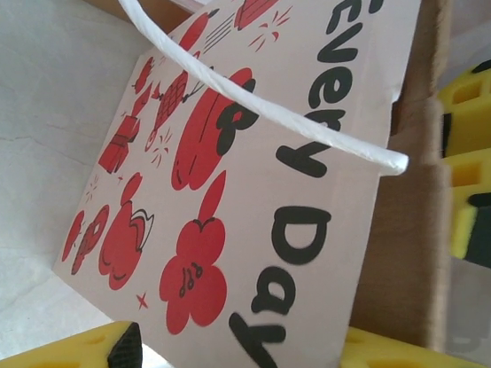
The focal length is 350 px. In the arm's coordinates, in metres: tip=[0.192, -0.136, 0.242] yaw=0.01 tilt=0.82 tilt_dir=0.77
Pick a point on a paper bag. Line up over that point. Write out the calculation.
Paper bag: pixel (221, 225)
Where the gripper would land: (222, 338)
Offset right in the picture ~ 0.007 m
Offset up in the picture ~ 0.031 m
Picture right, in the arm's axes = (cos(yaw), sin(yaw)) = (cos(0.01), sin(0.01)) = (1.000, 0.010)
Picture up, in the arm's axes = (-sin(yaw), cos(yaw)) = (-0.010, 1.000)
Move = offset right * picture right + offset up * picture up = 0.007 * (1.000, 0.010) + 0.031 * (-0.010, 1.000) = (0.007, 0.031) m
Goal = tip + move = (0.192, -0.136) + (0.007, 0.031) = (0.199, -0.105) m
Distance to move = sqrt(0.007**2 + 0.031**2) = 0.032 m
Already lined up (within 0.02 m)? 0.032 >= 0.02, so no
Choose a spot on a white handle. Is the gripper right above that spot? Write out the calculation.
White handle: pixel (393, 161)
Where the gripper would land: (222, 338)
Offset right in the picture ~ 0.014 m
Offset up in the picture ~ 0.043 m
Picture right, in the arm's axes = (cos(yaw), sin(yaw)) = (cos(0.01), sin(0.01)) = (1.000, 0.010)
Picture up, in the arm's axes = (-sin(yaw), cos(yaw)) = (-0.010, 1.000)
Move = offset right * picture right + offset up * picture up = 0.014 * (1.000, 0.010) + 0.043 * (-0.010, 1.000) = (0.014, 0.043) m
Goal = tip + move = (0.192, -0.136) + (0.014, 0.043) = (0.206, -0.093) m
Distance to move = sqrt(0.014**2 + 0.043**2) = 0.045 m
Lined up (within 0.02 m)? 0.045 >= 0.02, so no
